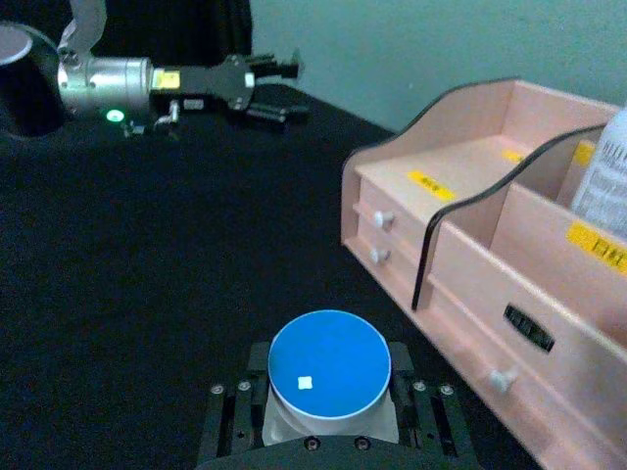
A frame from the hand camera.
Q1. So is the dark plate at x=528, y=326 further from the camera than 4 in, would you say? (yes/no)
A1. yes

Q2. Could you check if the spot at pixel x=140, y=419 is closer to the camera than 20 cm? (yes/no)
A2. no

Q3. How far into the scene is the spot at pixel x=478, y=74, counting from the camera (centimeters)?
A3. 47.2

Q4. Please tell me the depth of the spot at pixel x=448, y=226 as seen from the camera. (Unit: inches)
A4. 9.7

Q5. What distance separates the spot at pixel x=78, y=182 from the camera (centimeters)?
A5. 48.7

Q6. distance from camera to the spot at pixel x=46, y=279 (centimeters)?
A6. 34.2

